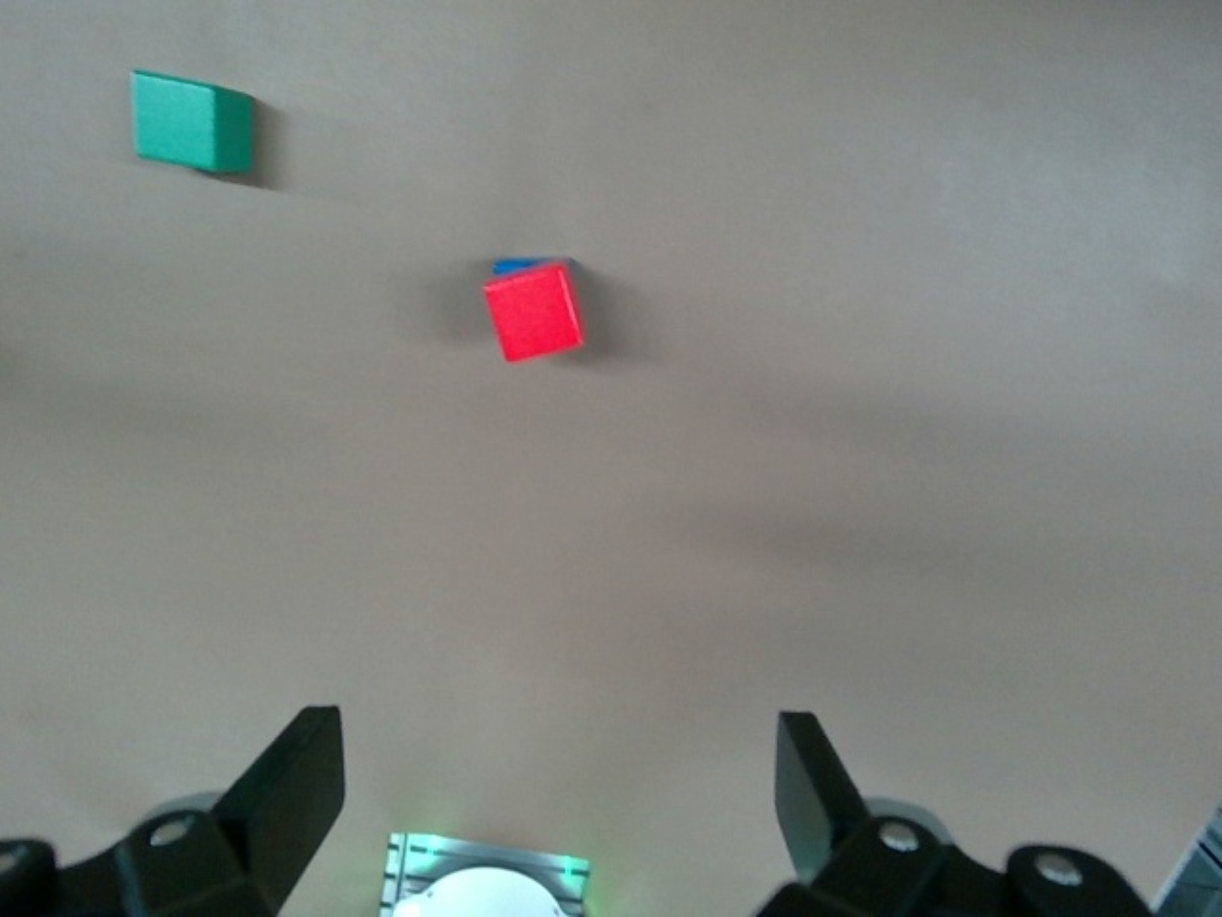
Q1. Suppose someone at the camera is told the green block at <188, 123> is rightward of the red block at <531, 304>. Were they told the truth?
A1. No.

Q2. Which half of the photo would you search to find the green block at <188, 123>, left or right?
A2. Left.

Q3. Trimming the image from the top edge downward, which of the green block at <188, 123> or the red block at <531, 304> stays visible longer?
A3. The red block.

